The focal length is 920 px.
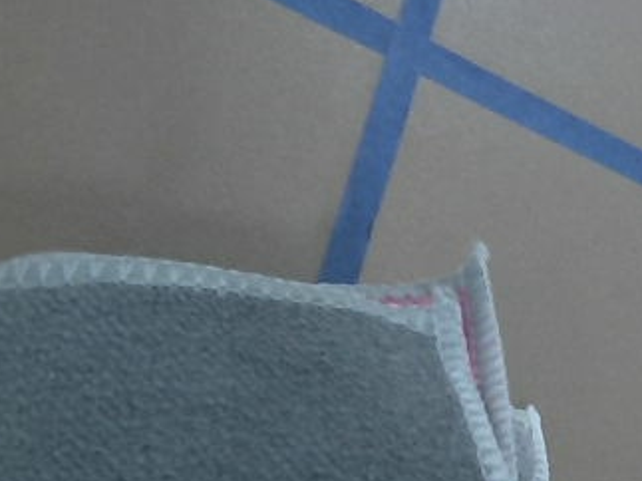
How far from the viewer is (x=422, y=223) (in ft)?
0.764

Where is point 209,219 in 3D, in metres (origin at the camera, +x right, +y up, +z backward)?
(-0.025, 0.004, -0.215)

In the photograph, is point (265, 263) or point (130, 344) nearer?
point (130, 344)

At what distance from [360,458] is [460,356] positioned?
1.16 inches

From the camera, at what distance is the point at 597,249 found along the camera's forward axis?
250 mm

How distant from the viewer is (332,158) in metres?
0.228

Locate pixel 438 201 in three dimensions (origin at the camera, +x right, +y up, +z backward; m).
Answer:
(0.030, 0.010, -0.236)

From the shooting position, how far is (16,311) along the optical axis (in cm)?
18.3

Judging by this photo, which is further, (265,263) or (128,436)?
(265,263)

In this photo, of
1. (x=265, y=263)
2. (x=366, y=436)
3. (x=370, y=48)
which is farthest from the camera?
(x=370, y=48)

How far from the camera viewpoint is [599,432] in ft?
0.778

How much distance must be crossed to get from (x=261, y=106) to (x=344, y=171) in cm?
2.5

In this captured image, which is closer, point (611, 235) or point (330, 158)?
point (330, 158)

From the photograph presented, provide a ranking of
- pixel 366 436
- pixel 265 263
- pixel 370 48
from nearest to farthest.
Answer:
pixel 366 436
pixel 265 263
pixel 370 48

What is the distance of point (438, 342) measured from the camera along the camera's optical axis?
182 millimetres

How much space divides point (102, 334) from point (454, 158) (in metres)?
0.104

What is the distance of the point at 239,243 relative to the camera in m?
0.216

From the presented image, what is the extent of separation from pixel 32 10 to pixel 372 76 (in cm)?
7.8

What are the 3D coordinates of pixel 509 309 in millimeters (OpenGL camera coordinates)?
(49, -18, -236)

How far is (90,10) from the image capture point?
0.216m

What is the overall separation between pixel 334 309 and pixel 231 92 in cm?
6.7

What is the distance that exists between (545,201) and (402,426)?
99mm

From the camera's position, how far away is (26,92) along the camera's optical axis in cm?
20.8
